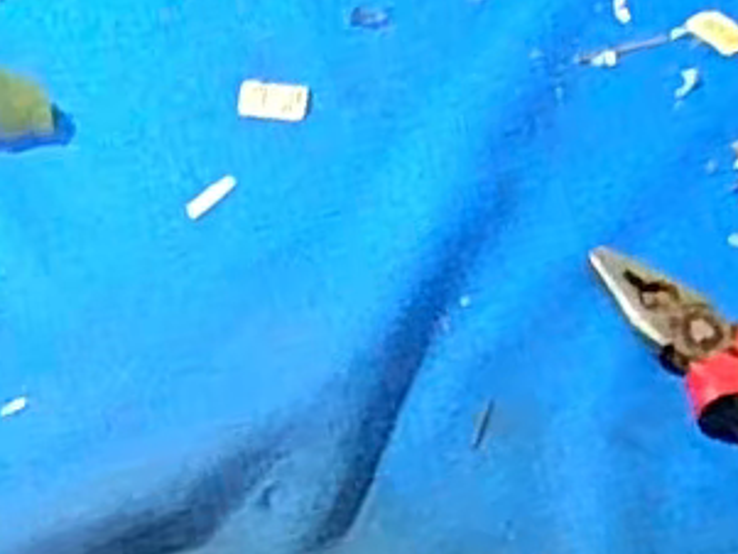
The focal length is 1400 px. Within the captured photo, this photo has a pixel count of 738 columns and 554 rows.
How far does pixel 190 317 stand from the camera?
477 millimetres

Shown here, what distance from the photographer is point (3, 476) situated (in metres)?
0.431

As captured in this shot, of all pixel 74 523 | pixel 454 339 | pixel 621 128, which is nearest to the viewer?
pixel 74 523

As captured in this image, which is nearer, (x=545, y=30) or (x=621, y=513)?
(x=621, y=513)

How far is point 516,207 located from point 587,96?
0.213 feet

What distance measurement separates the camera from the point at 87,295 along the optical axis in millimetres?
482

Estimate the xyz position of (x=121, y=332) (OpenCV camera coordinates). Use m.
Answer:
(-0.083, 0.018, 0.472)

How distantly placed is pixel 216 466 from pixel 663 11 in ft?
0.913

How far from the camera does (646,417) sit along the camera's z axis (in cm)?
46.3

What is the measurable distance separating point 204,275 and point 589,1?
207mm

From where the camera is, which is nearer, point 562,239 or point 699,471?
point 699,471

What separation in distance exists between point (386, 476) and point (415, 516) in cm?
1.6

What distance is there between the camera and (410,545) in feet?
1.410

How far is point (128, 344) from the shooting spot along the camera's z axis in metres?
0.468

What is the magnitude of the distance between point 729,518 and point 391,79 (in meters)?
0.213

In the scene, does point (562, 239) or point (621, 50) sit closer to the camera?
point (562, 239)

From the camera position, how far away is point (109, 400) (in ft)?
1.473

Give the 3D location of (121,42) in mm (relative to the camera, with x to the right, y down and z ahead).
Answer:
(-100, -94, 561)

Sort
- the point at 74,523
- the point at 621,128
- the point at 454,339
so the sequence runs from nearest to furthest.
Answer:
the point at 74,523 → the point at 454,339 → the point at 621,128

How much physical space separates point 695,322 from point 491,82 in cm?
13.7

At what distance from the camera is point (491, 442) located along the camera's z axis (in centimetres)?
45.3

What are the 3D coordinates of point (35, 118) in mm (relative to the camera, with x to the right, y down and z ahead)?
(-124, -59, 520)

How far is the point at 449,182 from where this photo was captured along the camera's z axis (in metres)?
0.517
